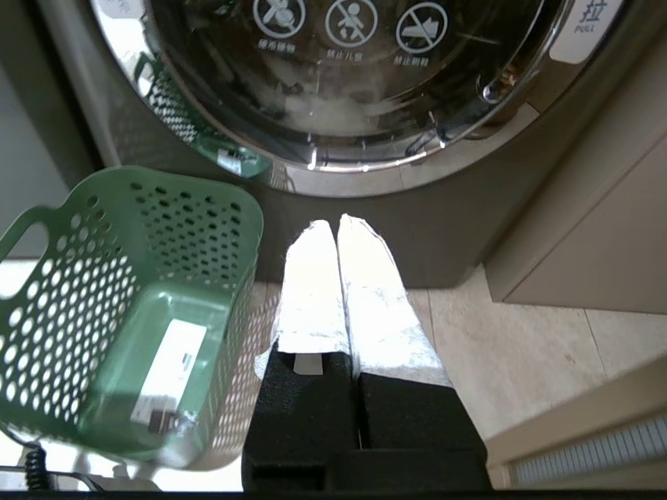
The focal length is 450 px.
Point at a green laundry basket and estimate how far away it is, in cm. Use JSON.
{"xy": [134, 292], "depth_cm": 81.8}
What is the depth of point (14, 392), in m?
0.548
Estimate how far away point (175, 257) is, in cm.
79.4
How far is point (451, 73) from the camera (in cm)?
49.8
